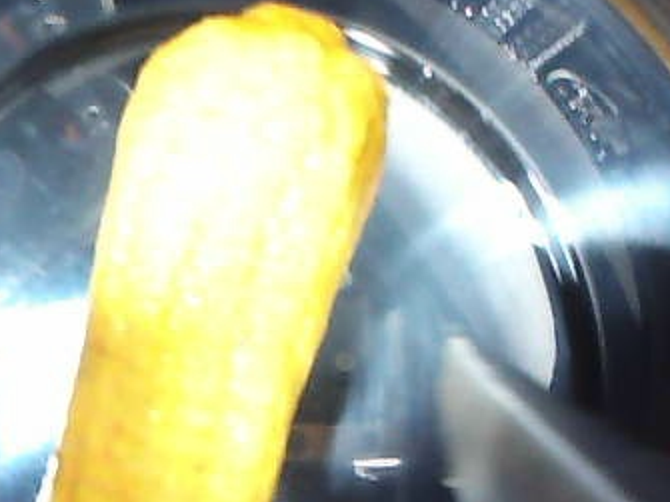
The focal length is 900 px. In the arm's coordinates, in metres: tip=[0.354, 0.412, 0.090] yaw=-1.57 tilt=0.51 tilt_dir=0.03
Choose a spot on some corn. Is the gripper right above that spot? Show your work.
Corn: pixel (231, 369)
Where the gripper would land: (223, 357)
Offset right in the picture ≈ 0.001 m
Offset up in the picture ≈ -0.001 m
Picture right, in the arm's axes = (cos(yaw), sin(yaw)) = (cos(-1.57), sin(-1.57)) = (0.001, -1.000)
Picture up, in the arm's axes = (-sin(yaw), cos(yaw)) = (1.000, 0.001)
Move = offset right * picture right + offset up * picture up = 0.001 * (0.001, -1.000) + (-0.001) * (1.000, 0.001) = (-0.001, -0.001) m
Goal = tip + move = (0.354, 0.412) + (-0.001, -0.001) = (0.353, 0.411) m
Distance to move = sqrt((-0.001)^2 + (-0.001)^2) = 0.001 m
Lined up (within 0.02 m)? 0.001 < 0.02, so yes
